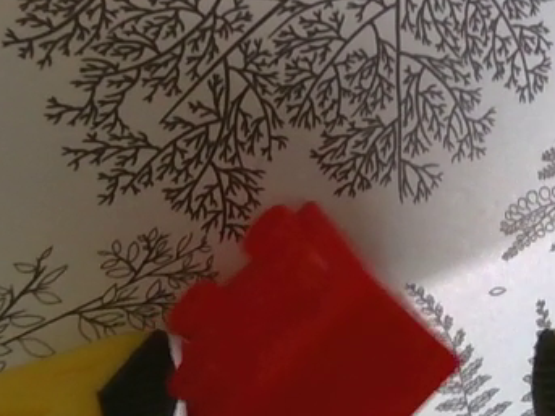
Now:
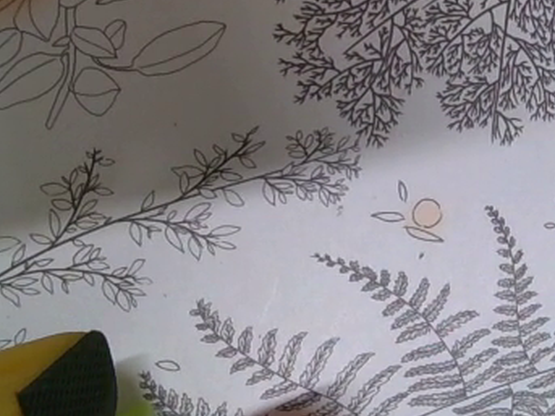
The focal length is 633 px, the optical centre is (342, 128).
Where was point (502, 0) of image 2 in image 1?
[387, 5]
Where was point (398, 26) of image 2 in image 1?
[237, 69]
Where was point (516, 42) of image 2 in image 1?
[417, 61]
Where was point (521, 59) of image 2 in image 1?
[427, 82]
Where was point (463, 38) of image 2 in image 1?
[337, 68]
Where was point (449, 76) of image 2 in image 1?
[324, 126]
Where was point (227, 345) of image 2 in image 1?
out of view
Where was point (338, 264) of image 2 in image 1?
hidden
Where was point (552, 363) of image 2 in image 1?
out of view
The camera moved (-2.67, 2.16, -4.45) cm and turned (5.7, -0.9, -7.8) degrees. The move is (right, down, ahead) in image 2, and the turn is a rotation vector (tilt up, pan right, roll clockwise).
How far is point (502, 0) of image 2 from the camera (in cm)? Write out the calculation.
In image 1: (387, 5)
Lens distortion: small
With the camera's turn undone = (387, 5) rotated by (-5.7, 0.9, 7.8) degrees = (408, 77)
Shift in x = 408 − 502 = -94 px
Pixels from centre = 408 − 342 = 66 px
Depth = (focal length × move right − pixels from centre × move ahead) ÷ shift = (633 × (-2.67) − 66 × (-4.45)) ÷ (-94) = (-1690.11 − (-293.7)) ÷ (-94) = -1396.41 ÷ (-94) = 14.9 cm
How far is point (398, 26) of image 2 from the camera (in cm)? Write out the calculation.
In image 1: (237, 69)
Lens distortion: small
With the camera's turn undone = (237, 69) rotated by (-5.7, 0.9, 7.8) degrees = (252, 119)
Shift in x = 252 − 398 = -146 px
Pixels from centre = 252 − 342 = -90 px
Depth = (focal length × move right − pixels from centre × move ahead) ÷ shift = (633 × (-2.67) − (-90) × (-4.45)) ÷ (-146) = (-1690.11 − 400.5) ÷ (-146) = -2090.61 ÷ (-146) = 14.3 cm
